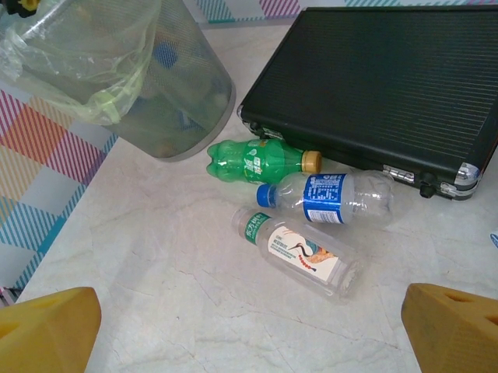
### Assuming the fingertips can cover 0.13m in a straight line, is the blue-labelled bottle at (331, 196) close enough for them to reach?
A: Yes B: No
B: No

### Of the gold-capped green bottle at (254, 162) and the white-labelled bottle at (300, 250), which one is farther from the gripper's fingertips?
A: the white-labelled bottle B: the gold-capped green bottle
B: the gold-capped green bottle

### Which way do we move the black case at (373, 78) to line it up with the gripper, right or left in the photo?
A: right B: left
B: left

